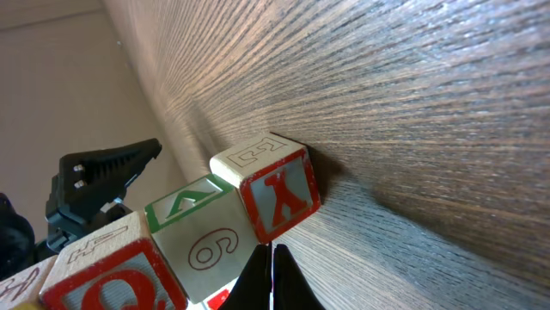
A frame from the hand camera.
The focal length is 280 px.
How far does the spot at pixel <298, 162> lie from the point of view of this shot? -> Approximately 0.102 metres.
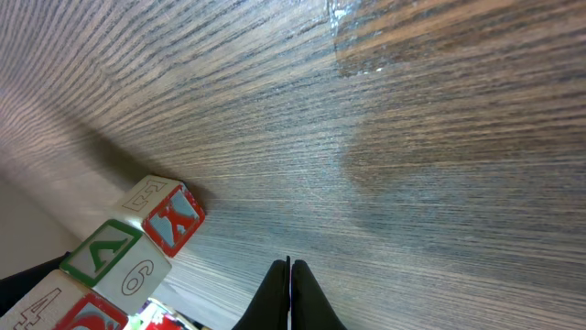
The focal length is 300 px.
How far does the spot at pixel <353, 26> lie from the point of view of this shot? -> Approximately 0.061 metres.
